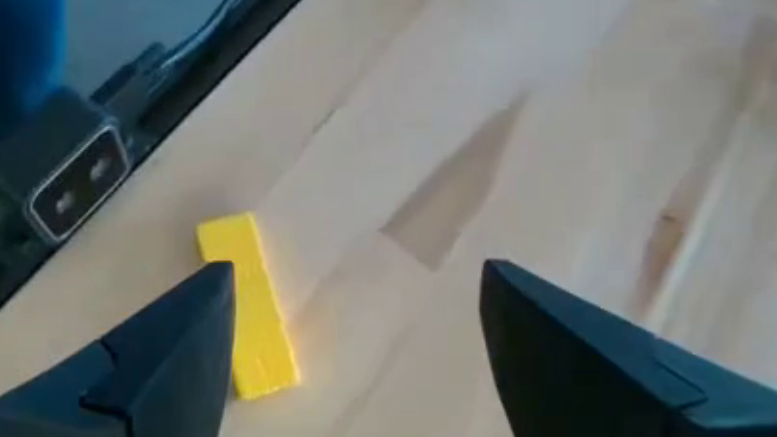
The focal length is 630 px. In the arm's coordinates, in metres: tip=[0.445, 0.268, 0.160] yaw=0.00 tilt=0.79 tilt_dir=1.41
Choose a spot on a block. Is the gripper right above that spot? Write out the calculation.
Block: at (250, 309)
Where the gripper would land: (277, 379)
Error right in the image ≈ -0.011 m
Error up in the image ≈ 0.026 m
Image right, in the arm's axes = (cos(yaw), sin(yaw)) = (cos(0.00), sin(0.00)) = (1.000, 0.000)
Image up, in the arm's axes = (-sin(yaw), cos(yaw)) = (0.000, 1.000)
Move = error right × image right + error up × image up = -0.011 × (1.000, 0.000) + 0.026 × (0.000, 1.000) = (-0.011, 0.026) m
Target = tip + move = (0.445, 0.268) + (-0.011, 0.026) = (0.434, 0.294) m
Length of the move = √((-0.011)² + 0.026²) = 0.028 m
Lined up (within 0.02 m)? 0.028 ≥ 0.02, so no
